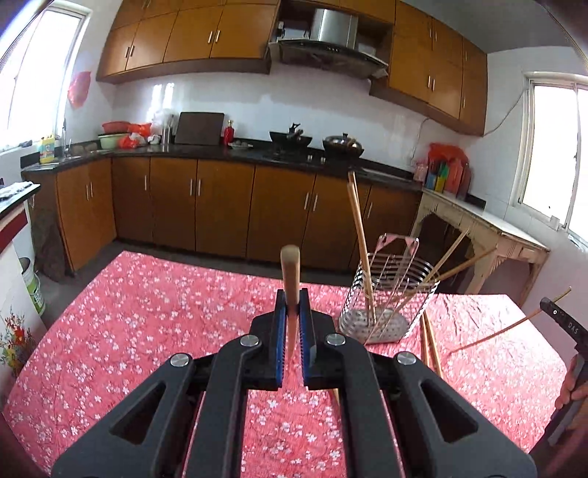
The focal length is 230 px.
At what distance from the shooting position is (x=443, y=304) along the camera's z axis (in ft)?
1.52

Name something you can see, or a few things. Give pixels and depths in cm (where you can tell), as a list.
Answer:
- desk [147,313]: 29.9 cm
- single wooden chopstick [291,272]: 9.8 cm
- range hood [331,44]
- wire utensil holder [390,294]

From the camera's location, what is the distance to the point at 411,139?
1.77 metres

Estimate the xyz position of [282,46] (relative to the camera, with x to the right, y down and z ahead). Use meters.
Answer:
(-0.075, -1.306, 1.126)

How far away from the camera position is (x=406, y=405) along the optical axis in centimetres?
4.8

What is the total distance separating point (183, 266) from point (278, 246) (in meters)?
1.13

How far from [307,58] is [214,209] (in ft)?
4.35

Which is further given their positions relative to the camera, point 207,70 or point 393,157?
point 393,157

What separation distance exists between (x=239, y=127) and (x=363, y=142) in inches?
42.20

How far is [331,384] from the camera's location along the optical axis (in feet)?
0.21

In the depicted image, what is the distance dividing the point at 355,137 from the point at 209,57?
1.36m

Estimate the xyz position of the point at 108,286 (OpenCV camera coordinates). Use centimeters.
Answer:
(-34.6, 8.9, 31.3)

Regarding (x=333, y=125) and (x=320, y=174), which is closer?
(x=320, y=174)

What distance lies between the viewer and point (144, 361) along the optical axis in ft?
0.72

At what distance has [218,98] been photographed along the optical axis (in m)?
1.59

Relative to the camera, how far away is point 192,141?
164.9 centimetres

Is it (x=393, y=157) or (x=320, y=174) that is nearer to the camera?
(x=320, y=174)

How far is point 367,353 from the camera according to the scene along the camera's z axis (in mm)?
69
